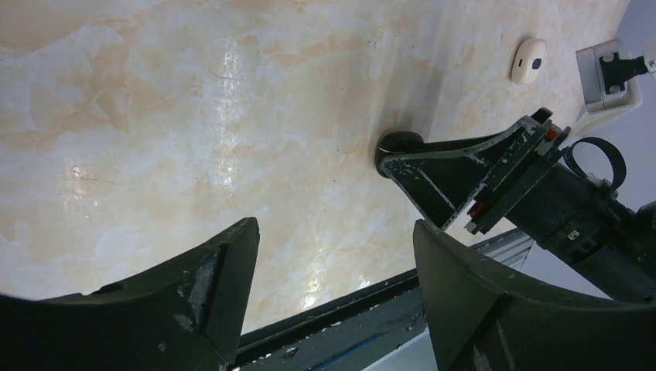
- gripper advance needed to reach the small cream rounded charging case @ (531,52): 11.4 inches
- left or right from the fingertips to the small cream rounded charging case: right
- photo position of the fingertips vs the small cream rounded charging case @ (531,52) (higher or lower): lower
